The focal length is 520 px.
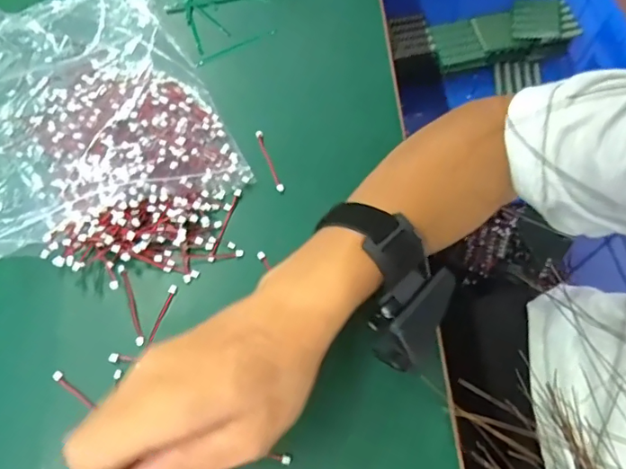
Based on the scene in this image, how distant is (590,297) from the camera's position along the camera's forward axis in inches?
19.21

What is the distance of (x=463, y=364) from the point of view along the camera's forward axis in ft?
1.615

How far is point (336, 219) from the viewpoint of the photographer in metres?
0.307

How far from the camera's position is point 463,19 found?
2.983 feet

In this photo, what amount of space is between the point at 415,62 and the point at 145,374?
73.8 centimetres

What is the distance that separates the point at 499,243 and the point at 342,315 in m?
0.620

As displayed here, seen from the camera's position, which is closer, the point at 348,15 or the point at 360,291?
the point at 360,291

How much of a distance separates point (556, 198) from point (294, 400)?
213 millimetres

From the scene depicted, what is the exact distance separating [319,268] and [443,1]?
766 mm

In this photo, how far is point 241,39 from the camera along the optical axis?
1.487 ft

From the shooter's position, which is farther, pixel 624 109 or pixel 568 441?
pixel 568 441

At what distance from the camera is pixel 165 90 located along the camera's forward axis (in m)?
0.416

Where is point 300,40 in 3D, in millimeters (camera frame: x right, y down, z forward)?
(-10, -176, 465)

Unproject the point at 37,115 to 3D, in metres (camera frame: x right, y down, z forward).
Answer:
(-0.209, -0.092, 0.415)

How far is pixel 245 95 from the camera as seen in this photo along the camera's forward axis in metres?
0.447

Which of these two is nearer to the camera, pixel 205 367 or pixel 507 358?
pixel 205 367

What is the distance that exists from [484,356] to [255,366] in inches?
12.97

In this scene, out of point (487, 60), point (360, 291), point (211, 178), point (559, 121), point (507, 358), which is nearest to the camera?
point (360, 291)

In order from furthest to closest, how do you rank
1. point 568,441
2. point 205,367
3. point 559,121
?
point 568,441
point 559,121
point 205,367

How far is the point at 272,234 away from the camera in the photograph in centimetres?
39.0

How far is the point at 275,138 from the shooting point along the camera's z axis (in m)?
0.447

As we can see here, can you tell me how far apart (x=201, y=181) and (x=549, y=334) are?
354mm

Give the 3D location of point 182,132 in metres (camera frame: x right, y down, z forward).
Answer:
(-0.097, -0.077, 0.397)
